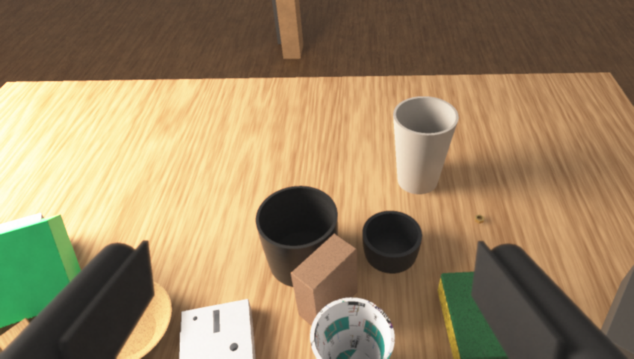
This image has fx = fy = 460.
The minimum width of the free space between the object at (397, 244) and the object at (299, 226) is 3 centimetres.
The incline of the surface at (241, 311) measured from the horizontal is 0 degrees.
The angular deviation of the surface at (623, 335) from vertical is 90 degrees.
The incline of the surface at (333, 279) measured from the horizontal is 90 degrees.
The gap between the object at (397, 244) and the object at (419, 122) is 6 centimetres.
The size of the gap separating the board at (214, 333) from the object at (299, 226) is 4 centimetres.
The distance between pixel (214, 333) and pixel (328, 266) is 14 centimetres.
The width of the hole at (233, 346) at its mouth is 1 centimetre.
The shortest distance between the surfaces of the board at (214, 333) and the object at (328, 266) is 5 centimetres.
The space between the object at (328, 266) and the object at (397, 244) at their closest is 3 centimetres.
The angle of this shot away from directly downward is 45 degrees.
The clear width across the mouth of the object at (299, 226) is 8 centimetres.
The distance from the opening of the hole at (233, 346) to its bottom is 1 centimetre.
